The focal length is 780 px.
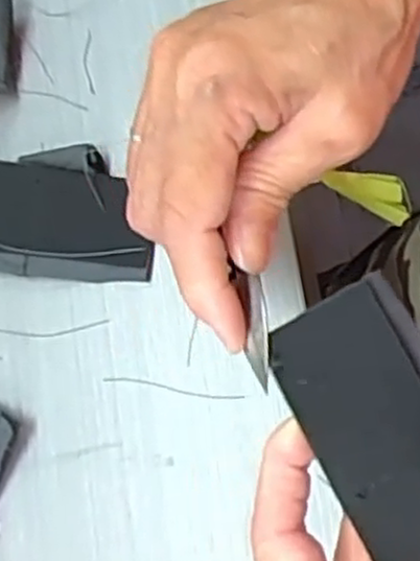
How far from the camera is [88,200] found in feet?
1.10

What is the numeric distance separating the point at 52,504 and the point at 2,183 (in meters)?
0.13

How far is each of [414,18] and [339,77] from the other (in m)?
0.04

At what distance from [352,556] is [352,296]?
0.08 m

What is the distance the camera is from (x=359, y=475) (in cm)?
22.9

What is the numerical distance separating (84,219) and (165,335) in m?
0.06

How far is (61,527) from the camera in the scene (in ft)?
1.09

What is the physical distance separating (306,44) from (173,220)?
2.42 inches

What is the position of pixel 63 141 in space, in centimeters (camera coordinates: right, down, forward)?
(-6.5, -6.3, 35.2)

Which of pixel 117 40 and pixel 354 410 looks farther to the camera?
pixel 117 40

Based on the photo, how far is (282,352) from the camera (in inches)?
9.17

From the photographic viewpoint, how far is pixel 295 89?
0.21 meters

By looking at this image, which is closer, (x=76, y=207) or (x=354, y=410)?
(x=354, y=410)

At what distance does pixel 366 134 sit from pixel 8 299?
0.19m

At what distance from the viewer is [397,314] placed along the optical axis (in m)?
0.23

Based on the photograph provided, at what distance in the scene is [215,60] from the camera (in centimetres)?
20.9

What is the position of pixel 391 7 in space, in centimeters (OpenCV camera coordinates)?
(5.3, -8.1, 21.9)

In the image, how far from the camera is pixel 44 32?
0.36 metres

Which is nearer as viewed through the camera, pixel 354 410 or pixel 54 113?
pixel 354 410

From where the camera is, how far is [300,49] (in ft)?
0.69

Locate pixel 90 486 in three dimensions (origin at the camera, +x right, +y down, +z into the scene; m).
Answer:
(-0.046, 0.080, 0.331)
